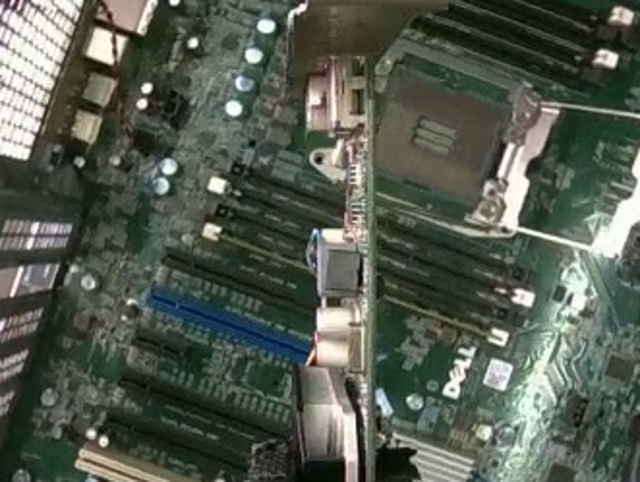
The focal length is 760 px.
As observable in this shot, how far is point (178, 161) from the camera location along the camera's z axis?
357 millimetres

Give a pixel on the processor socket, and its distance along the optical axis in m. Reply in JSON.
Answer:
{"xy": [449, 134], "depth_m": 0.359}

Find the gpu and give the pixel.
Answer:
[333, 302]

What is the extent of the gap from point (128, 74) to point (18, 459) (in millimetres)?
189

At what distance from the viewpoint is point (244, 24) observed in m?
0.358

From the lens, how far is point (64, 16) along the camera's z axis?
303 millimetres

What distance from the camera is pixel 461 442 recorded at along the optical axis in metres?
0.361

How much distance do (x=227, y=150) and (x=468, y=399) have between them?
0.164 m

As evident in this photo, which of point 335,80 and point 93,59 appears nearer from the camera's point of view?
point 335,80

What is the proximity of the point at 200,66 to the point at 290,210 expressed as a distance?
8.0 cm

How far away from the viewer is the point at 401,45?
1.177ft

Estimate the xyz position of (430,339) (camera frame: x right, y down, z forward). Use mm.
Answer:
(52, 47, 361)

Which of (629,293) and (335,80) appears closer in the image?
(335,80)

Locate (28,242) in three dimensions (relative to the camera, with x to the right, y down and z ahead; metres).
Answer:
(-0.114, 0.001, 0.292)

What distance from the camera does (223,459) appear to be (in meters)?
0.357

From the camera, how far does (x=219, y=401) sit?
35.6 cm

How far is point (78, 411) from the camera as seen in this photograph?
35.6 cm

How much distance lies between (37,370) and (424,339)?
0.184 metres
